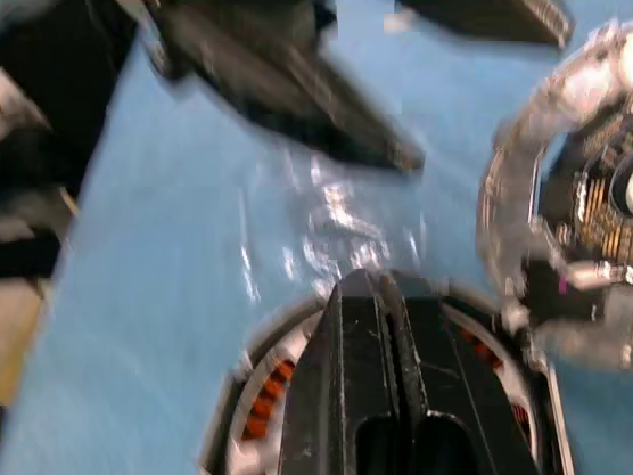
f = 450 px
Input: Say the depth of pixel (531, 216). [m] Number only.
Output: 0.116
Input: Pixel (84, 457) is how far from the camera? [m] Number only.
Output: 0.158
Input: Compare pixel (183, 392) with pixel (469, 382): which one is closer to the camera?
Output: pixel (469, 382)
Input: Tell me: pixel (453, 142) or pixel (189, 31), which is nearer the camera?
Output: pixel (189, 31)
Input: How far into the scene is pixel (81, 458), counting from the camera? [m] Number only.
Output: 0.158
Input: Taking depth into account, what's the distance between pixel (183, 392) and pixel (531, 216)? [m] Number only.
Output: 0.130
Input: Q: distance between pixel (469, 382) and pixel (84, 457)? [m] Number only.
Output: 0.152
